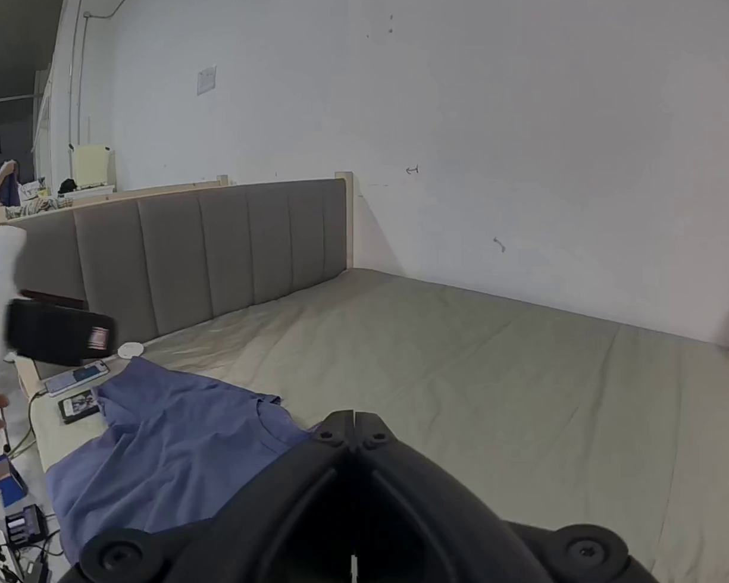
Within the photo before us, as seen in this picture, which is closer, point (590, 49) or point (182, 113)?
point (590, 49)

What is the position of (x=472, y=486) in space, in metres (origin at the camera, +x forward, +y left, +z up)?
(0.386, -0.144, -0.257)

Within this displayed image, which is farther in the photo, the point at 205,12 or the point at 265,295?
the point at 205,12

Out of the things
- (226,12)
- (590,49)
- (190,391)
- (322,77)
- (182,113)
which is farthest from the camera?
(182,113)

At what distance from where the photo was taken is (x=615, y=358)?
660 millimetres

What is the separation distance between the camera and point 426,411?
0.54m

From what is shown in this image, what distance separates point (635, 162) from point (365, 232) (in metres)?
0.99

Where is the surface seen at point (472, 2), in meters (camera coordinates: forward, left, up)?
(0.804, -0.368, 0.936)

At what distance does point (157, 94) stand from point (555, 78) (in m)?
2.72

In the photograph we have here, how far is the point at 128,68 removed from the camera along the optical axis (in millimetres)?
2359

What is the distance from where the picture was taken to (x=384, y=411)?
1.766ft

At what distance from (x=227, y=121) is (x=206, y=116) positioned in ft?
0.82

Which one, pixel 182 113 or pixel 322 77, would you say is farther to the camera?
pixel 182 113

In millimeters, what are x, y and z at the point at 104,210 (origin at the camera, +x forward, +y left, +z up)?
(565, 551, 167)

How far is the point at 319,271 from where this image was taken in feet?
3.92

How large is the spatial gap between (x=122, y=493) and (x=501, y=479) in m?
0.50

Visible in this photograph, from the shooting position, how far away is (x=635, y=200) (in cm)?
74.6

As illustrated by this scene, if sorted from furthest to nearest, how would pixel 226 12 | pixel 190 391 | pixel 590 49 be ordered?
1. pixel 226 12
2. pixel 590 49
3. pixel 190 391

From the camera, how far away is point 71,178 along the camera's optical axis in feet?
9.03

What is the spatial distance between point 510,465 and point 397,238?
94.9cm

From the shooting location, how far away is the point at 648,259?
763 millimetres

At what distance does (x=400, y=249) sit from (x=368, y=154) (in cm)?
38.3

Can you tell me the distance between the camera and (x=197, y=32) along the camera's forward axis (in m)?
1.60
